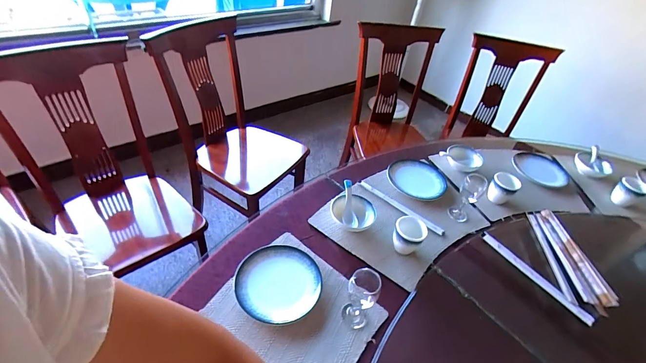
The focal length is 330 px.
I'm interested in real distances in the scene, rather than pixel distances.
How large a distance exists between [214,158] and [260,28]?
124.4cm

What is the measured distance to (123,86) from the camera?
115.4 centimetres

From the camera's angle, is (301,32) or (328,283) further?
(301,32)

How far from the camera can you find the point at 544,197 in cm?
106.3

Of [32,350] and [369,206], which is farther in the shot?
[369,206]

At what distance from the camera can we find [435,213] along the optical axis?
0.921 m

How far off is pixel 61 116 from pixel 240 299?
0.949 meters

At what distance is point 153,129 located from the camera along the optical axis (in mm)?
1958

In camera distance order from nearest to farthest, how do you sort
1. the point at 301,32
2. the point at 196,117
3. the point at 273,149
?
the point at 273,149 < the point at 196,117 < the point at 301,32

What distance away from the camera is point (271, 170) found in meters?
1.883

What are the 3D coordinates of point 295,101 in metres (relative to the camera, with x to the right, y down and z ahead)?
(-0.231, -0.679, 2.787)

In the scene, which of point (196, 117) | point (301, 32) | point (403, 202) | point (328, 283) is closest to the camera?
point (328, 283)

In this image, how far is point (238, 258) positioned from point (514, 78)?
1.905 metres

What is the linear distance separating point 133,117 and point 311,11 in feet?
6.196

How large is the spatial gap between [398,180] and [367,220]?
9.10 inches

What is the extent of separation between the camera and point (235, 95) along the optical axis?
2.204 metres

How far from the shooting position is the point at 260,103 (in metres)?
2.558

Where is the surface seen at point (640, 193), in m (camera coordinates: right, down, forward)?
(0.991, 0.039, 1.022)

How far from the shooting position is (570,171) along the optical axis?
3.819ft

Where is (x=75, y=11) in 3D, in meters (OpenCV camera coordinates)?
(-1.516, -1.043, 2.008)

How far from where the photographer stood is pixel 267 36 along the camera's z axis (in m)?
2.217

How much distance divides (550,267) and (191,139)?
4.593ft

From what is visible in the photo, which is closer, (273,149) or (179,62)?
(179,62)
